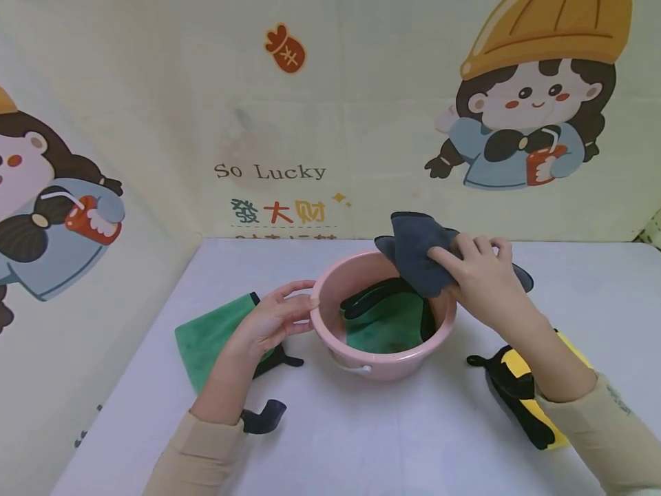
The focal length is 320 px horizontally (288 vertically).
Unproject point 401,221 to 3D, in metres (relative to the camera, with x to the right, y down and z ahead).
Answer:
(0.082, -0.034, 0.358)

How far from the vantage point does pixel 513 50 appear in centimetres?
40.2

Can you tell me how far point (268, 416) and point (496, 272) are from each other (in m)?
0.333

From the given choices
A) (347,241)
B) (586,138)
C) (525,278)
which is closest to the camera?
(525,278)

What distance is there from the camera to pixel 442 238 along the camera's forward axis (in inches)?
14.46

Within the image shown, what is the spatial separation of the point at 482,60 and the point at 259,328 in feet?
1.611

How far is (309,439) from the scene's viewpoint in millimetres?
449

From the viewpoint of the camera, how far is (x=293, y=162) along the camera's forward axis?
0.584 meters

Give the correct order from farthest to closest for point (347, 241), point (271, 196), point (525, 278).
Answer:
1. point (347, 241)
2. point (271, 196)
3. point (525, 278)

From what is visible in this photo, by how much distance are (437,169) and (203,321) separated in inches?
20.15

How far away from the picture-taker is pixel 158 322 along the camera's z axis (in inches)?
24.84

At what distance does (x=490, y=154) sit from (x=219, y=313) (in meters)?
0.564

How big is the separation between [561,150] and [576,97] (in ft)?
0.306

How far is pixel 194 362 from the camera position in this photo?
0.536 metres

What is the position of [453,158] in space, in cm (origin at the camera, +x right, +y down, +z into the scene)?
(21.6, -17.5, 53.9)

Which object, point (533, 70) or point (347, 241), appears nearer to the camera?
point (533, 70)

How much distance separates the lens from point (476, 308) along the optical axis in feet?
1.011

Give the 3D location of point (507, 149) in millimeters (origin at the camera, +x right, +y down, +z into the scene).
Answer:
(297, -185, 503)

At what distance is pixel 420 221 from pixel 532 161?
0.320 m

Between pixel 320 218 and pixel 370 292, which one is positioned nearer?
pixel 370 292

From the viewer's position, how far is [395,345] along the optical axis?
0.452m

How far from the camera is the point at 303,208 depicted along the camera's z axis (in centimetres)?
67.4

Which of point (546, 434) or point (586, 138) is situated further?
point (586, 138)
